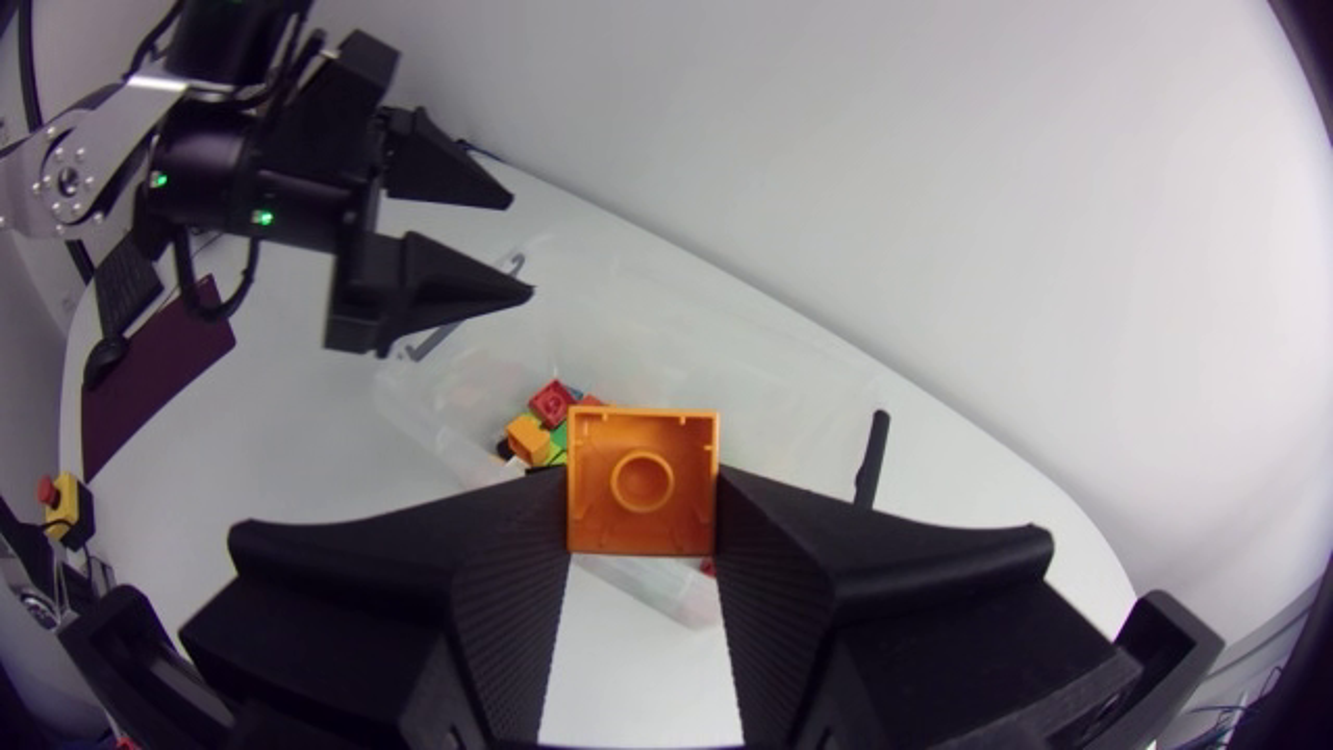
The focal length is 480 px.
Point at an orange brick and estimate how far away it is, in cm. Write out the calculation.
Position in the image: (640, 480)
Opposite edges: (638, 554), (644, 408)
Apparent span = sqrt((644 - 638)^2 + (554 - 408)^2) = 146 px
Actual span: about 3.4 cm
Depth = focal length * actual span / apparent span = 480 * 3.4 / 146 = 11.2 cm
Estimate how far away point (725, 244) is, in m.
0.635
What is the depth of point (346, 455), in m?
0.387
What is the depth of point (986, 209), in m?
0.381
